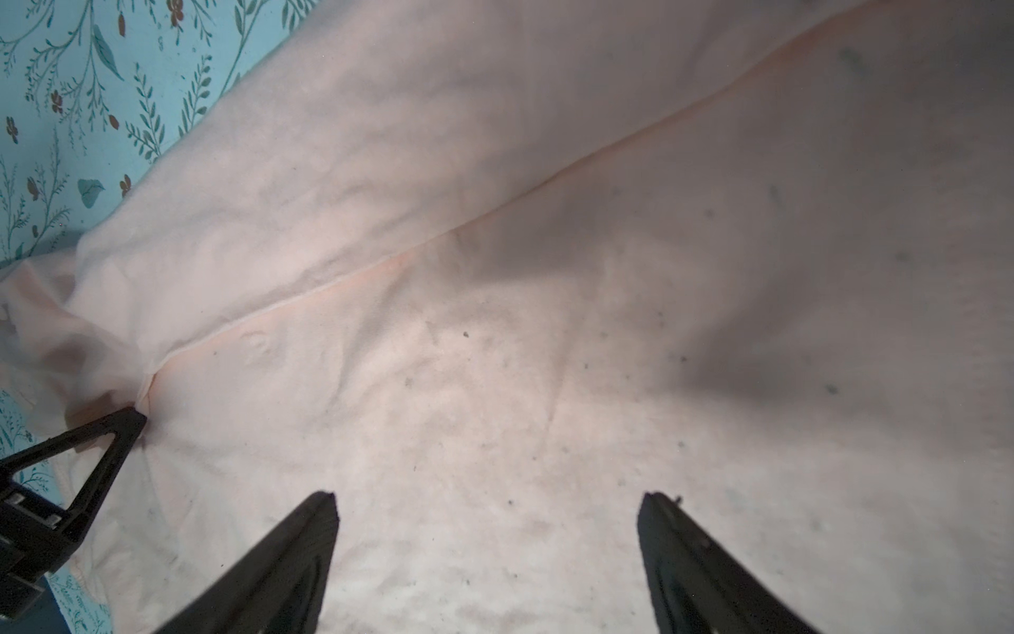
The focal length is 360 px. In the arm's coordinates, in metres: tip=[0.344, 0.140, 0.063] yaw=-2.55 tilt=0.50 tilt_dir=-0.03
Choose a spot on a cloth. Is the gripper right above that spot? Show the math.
Cloth: at (674, 280)
Where the gripper would land: (537, 422)
Offset right in the picture ~ 0.044 m
Offset up in the picture ~ 0.055 m
Picture right, in the arm's axes = (cos(yaw), sin(yaw)) = (cos(-2.55), sin(-2.55)) = (-0.830, -0.558)
Picture up, in the arm's axes = (-sin(yaw), cos(yaw)) = (0.558, -0.830)
Move = offset right * picture right + offset up * picture up = 0.044 * (-0.830, -0.558) + 0.055 * (0.558, -0.830) = (-0.006, -0.070) m
Goal = tip + move = (0.344, 0.140) + (-0.006, -0.070) = (0.338, 0.070) m
Length of the move = sqrt((-0.006)**2 + (-0.070)**2) = 0.070 m
Lined up (within 0.02 m)? 0.070 >= 0.02, so no
